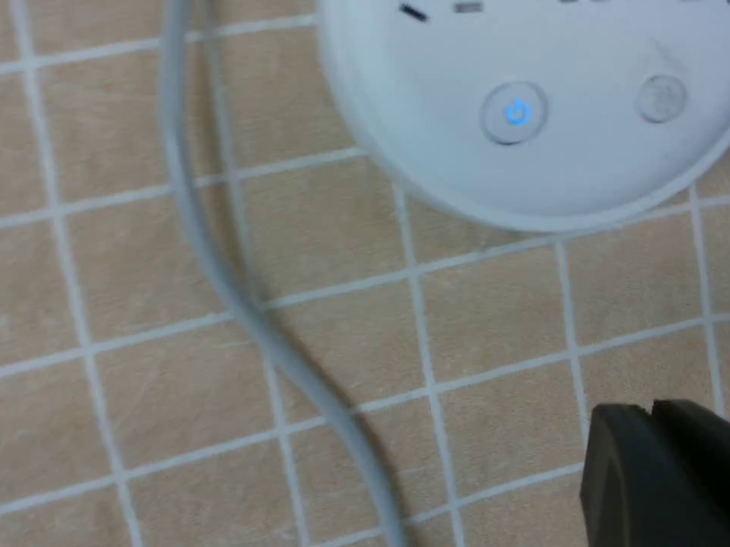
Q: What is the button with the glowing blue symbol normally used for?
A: It is normally used to turn a device on or off.
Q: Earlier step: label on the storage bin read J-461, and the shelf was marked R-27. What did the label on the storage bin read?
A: It read J-461.
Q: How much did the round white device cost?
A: I can't tell that from the photo.
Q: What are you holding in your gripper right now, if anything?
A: Nothing that can be seen.
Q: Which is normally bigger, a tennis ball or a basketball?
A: A basketball is normally bigger than a tennis ball.
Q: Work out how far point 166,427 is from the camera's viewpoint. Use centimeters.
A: Roughly 22.1 cm.
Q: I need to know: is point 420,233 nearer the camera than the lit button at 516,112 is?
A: No.
